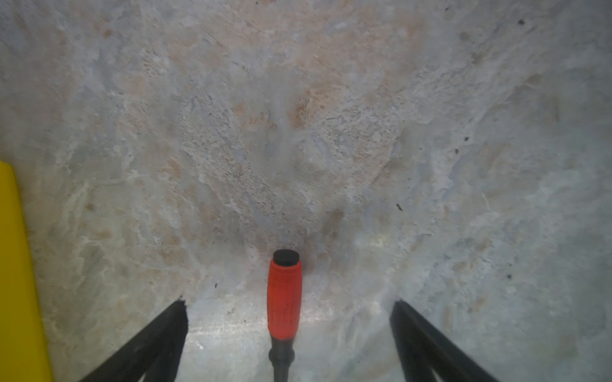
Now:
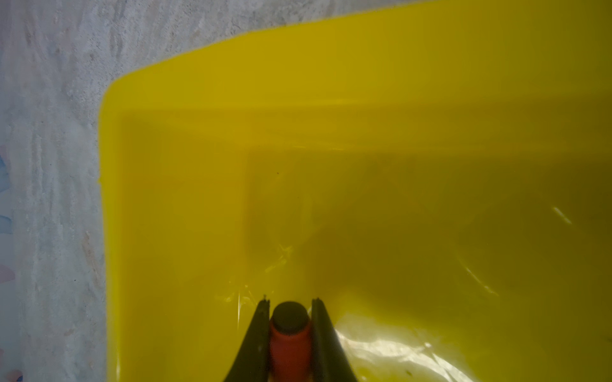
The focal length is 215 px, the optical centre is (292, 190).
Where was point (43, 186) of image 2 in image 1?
out of view
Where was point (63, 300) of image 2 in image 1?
out of view
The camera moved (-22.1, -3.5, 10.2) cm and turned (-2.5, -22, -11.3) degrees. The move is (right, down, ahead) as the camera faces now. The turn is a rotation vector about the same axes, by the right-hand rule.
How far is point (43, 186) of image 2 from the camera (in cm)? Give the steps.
Match in image 1: out of view, so can't triangulate
Estimated depth ≈ 25.2 cm
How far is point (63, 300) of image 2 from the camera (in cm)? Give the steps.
Match in image 1: out of view, so can't triangulate
Estimated depth ≈ 25.0 cm
